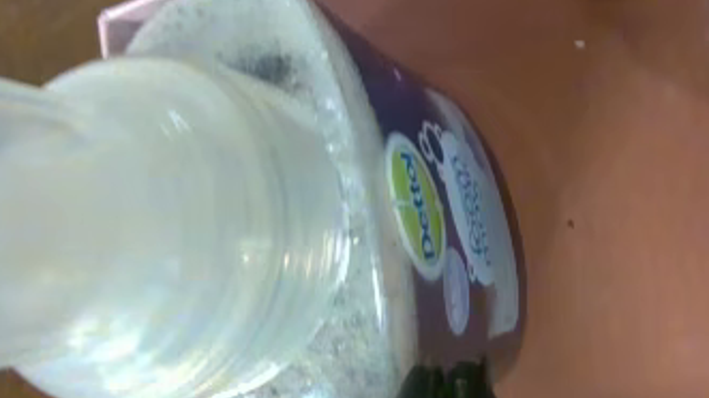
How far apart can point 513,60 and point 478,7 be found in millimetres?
19

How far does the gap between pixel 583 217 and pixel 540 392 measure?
48 mm

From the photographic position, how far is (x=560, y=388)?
0.588 feet

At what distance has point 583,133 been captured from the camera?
0.180 meters

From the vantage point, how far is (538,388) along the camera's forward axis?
0.182 m

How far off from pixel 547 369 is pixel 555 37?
90mm

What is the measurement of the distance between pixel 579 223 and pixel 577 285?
0.016 meters

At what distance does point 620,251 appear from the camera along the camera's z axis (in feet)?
0.573

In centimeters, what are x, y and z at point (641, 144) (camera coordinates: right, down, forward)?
(7.5, -1.4, 17.4)

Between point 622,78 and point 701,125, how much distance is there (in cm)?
2.4

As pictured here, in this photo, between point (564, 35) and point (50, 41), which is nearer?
point (564, 35)

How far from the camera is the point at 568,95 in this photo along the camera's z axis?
7.20 inches

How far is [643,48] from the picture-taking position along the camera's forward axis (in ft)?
0.572

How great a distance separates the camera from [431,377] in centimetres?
8.8

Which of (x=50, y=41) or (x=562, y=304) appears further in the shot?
(x=50, y=41)

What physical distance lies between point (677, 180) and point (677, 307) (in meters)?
0.032

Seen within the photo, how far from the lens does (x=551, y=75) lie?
185 mm

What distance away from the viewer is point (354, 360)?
0.094 meters

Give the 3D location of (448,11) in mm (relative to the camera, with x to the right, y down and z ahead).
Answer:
(27, -54, 197)

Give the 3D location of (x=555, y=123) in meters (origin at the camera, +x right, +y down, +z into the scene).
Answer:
(0.055, -0.021, 0.184)
